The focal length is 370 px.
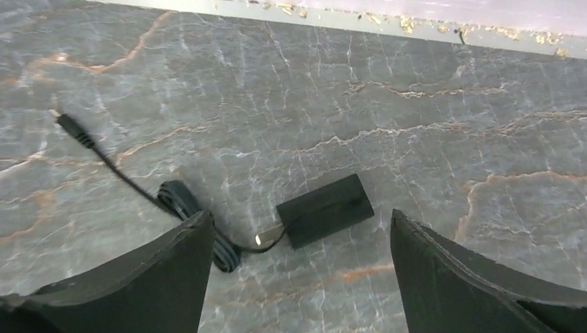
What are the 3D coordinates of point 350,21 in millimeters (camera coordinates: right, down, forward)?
(40, -101, 262)

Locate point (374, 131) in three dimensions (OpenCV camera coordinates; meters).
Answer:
(0.054, -0.023, 0.245)

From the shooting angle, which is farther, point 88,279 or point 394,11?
point 394,11

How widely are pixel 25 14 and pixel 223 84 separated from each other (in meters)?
0.14

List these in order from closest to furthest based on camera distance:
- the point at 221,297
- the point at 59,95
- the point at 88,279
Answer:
1. the point at 88,279
2. the point at 221,297
3. the point at 59,95

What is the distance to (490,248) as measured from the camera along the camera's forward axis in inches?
9.13

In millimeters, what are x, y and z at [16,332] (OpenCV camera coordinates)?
(-37, 22, 49)

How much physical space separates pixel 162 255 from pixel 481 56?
0.834 ft

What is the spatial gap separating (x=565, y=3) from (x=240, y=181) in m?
0.24

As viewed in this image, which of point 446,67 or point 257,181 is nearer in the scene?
point 257,181

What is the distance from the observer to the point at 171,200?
21.7 centimetres

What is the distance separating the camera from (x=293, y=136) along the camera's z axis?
0.796 feet

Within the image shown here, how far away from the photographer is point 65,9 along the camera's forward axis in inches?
10.05

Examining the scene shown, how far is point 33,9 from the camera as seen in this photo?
0.25m

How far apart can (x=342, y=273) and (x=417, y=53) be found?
0.522ft

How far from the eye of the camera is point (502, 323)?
0.208 ft

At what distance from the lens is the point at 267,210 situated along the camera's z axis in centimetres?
23.2

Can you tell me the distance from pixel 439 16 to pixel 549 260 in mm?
181

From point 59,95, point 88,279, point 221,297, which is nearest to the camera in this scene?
point 88,279

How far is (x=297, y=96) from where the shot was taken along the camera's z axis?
24.8 cm

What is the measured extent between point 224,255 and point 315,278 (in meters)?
0.06

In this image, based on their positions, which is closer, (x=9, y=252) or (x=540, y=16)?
(x=9, y=252)

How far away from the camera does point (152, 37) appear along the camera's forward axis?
25.3cm
